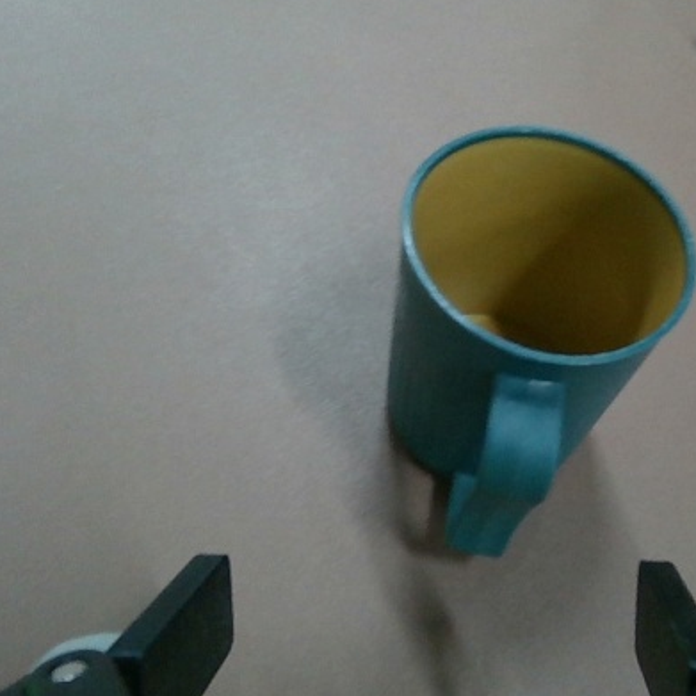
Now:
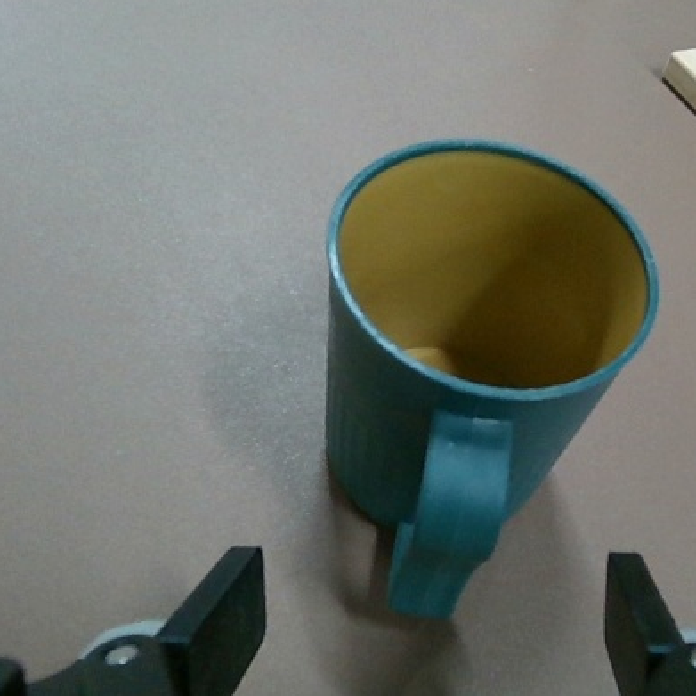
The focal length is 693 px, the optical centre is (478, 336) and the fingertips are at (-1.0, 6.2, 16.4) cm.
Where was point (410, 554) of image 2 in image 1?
[472, 498]
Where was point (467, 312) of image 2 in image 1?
[520, 283]
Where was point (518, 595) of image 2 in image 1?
[561, 539]
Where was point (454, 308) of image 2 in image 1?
[509, 280]
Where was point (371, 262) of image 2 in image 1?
[438, 238]
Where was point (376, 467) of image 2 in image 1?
[438, 422]
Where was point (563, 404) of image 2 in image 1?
[608, 370]
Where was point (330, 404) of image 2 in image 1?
[395, 365]
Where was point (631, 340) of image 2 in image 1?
[670, 313]
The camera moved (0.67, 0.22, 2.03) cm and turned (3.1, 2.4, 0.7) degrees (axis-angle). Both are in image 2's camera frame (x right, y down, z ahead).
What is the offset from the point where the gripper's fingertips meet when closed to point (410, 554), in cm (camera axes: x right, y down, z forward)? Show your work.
Same point in image 1: (472, 498)
Lens distortion: small
With the camera's turn undone = (472, 498) rotated by (-3.1, -2.4, -0.7) degrees = (445, 539)
Parallax in x = 445 - 410 = 35 px
Pixels from centre = 445 - 478 = -33 px
Depth = (focal length * move right - pixels from centre * move ahead) / parallax = (693 * 0.67 - (-33) * 2.03) / 35 = (464.31 - (-66.99)) / 35 = 531.3 / 35 = 15.2 cm
Right of the camera = (x - centre x) * depth / focal length = (410 - 478) * 15.2 / 693 = -1.5 cm
Down from the camera = (y - centre y) * depth / focal length = (554 - 336) * 15.2 / 693 = 4.8 cm
From the fingertips = (right, down, depth) - fingertips = (-1.5, 4.8, 15.2) - (-1.0, 6.2, 16.4) = (-0.5, -1.4, -1.2) cm
Would closing now pinch that exact spot? maybe
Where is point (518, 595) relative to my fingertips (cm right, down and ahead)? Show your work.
Same point in image 1: (561, 539)
Lens distortion: small, but the parallax is too slight for a reliable depth
Depth by eye: about 21.4 cm
Right of the camera = (x - centre x) * depth / focal length = (518 - 478) * 21.4 / 693 = 1.2 cm
Down from the camera = (y - centre y) * depth / focal length = (595 - 336) * 21.4 / 693 = 8.0 cm
From the fingertips = (right, down, depth) - fingertips = (1.2, 8.0, 21.4) - (-1.0, 6.2, 16.4) = (2.2, 1.8, 5.0) cm
Would closing now pinch that exact spot? no
